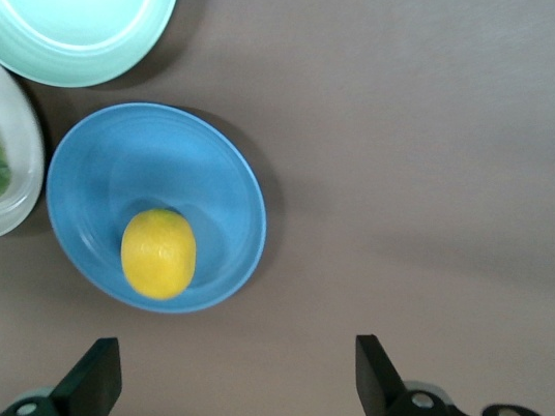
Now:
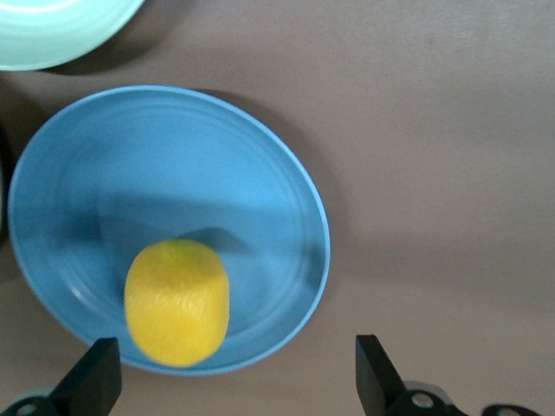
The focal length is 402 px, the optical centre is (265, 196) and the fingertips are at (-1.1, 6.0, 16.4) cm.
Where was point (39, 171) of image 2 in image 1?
[70, 157]
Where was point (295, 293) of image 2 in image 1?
[243, 256]
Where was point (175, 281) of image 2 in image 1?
[156, 235]
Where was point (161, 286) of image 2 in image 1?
[146, 238]
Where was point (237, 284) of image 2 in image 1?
[203, 246]
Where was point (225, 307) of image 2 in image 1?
[191, 259]
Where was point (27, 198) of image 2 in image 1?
[59, 175]
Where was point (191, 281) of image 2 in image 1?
[166, 237]
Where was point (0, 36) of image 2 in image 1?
[57, 63]
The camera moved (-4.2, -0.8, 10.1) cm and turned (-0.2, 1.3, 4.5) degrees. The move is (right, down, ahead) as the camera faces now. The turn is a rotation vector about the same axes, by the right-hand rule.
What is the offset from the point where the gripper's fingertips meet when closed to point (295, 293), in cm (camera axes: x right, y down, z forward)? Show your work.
In image 1: (243, 256)
Lens distortion: small
Corrected for the turn = (243, 256) rotated by (0.2, -1.3, -4.5) degrees = (239, 257)
Disparity in x = 239 − 295 = -56 px
Pixels from centre = 239 − 265 = -26 px
Depth = (focal length × move right − pixels from centre × move ahead) / disparity = (402 × (-4.2) − (-26) × 10.1) / (-56) = (-1688.4 − (-262.6)) / (-56) = -1425.8 / (-56) = 25.5 cm
Right of the camera = (x − centre x) × depth / focal length = (295 − 265) × 25.5 / 402 = 1.9 cm
Down from the camera = (y − centre y) × depth / focal length = (293 − 196) × 25.5 / 402 = 6.2 cm
Offset = (right, down, depth) − fingertips = (1.9, 6.2, 25.5) − (-1.1, 6.0, 16.4) = (3.0, 0.2, 9.1) cm
Would closing now pinch that exact spot? no
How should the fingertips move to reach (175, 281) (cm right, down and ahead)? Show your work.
In image 1: (156, 235)
Lens distortion: small
Corrected for the turn = (156, 235) rotated by (0.2, -1.3, -4.5) degrees = (150, 243)
Disparity in y = 243 − 281 = -38 px
Pixels from centre = 243 − 196 = 47 px
Depth = (focal length × move down − pixels from centre × move ahead) / disparity = (402 × (-0.8) − 47 × 10.1) / (-38) = (-321.6 − 474.7) / (-38) = -796.3 / (-38) = 21.0 cm
Right of the camera = (x − centre x) × depth / focal length = (175 − 265) × 21.0 / 402 = -4.7 cm
Down from the camera = (y − centre y) × depth / focal length = (281 − 196) × 21.0 / 402 = 4.4 cm
Offset = (right, down, depth) − fingertips = (-4.7, 4.4, 21.0) − (-1.1, 6.0, 16.4) = (-3.6, -1.6, 4.6) cm
Would closing now pinch that exact spot? no
